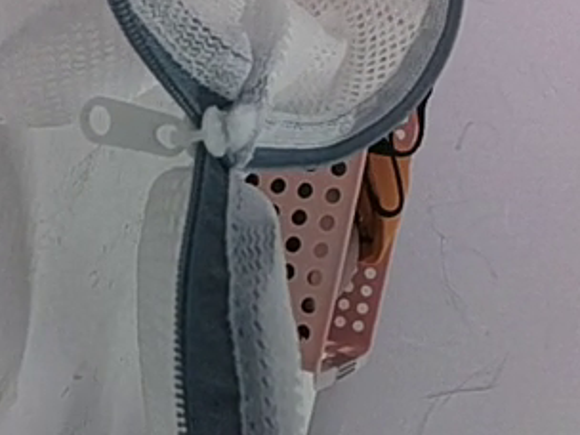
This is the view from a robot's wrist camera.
Operator: Assess if point x=121, y=269 is at a larger distance from the camera than point x=205, y=369. Return a boolean.
Robot: true
Operator: When you look at this picture and think about how far things are from the camera, which would you say is nearer, point x=479, y=231 or point x=304, y=245?
Robot: point x=304, y=245
Operator: From where the camera stands, is point x=140, y=157 or point x=508, y=390 closer?
Robot: point x=140, y=157
Operator: Let me know the depth of point x=355, y=317. Report lengths in cm. Leave out the unit.
Robot: 52.0
Operator: What is the Euclidean distance between point x=140, y=157 and point x=508, y=390, in cm? Leave out the unit.
Robot: 65.8
Operator: Any idea how far point x=121, y=269 is from point x=304, y=245, in cm? Leave out the unit.
Robot: 10.2
